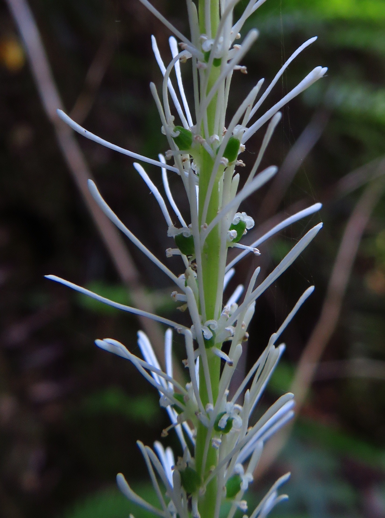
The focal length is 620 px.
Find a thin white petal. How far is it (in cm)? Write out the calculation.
Position in the image: (115, 304)
Edges: (44, 276), (183, 329)
Span in the image = √((183 - 44)² + (329 - 276)²) = 149 px
Physical span ≈ 1.2 cm
Distance from the camera = focal length · physical span / span in the image = 620 · 1.2 / 149 = 5.0 cm
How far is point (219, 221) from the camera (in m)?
0.049
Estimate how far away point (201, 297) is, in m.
0.049
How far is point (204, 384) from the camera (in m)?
0.050
